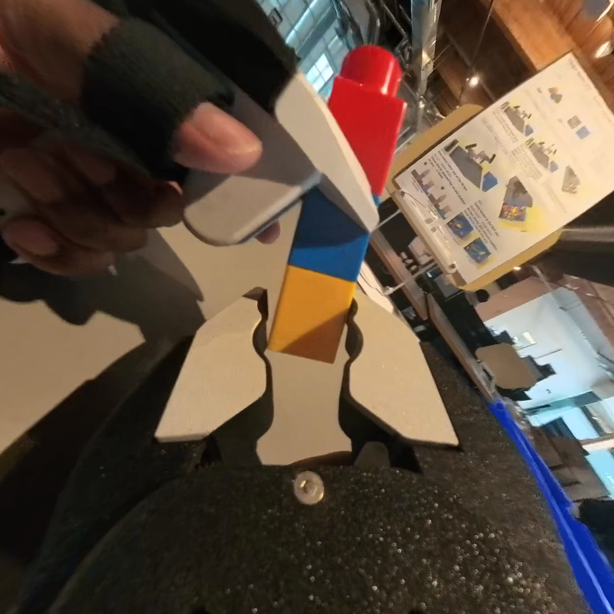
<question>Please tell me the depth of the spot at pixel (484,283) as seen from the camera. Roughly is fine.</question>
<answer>Approximately 56 cm.</answer>
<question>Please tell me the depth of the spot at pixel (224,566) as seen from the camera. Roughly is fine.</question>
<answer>Approximately 4 cm.</answer>
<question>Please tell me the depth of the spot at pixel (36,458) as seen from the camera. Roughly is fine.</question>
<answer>Approximately 9 cm.</answer>
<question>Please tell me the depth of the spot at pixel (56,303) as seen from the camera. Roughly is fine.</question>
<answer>Approximately 12 cm.</answer>
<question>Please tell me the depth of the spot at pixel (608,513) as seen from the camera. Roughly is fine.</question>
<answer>Approximately 153 cm.</answer>
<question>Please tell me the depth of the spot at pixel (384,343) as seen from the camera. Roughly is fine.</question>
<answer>Approximately 9 cm.</answer>
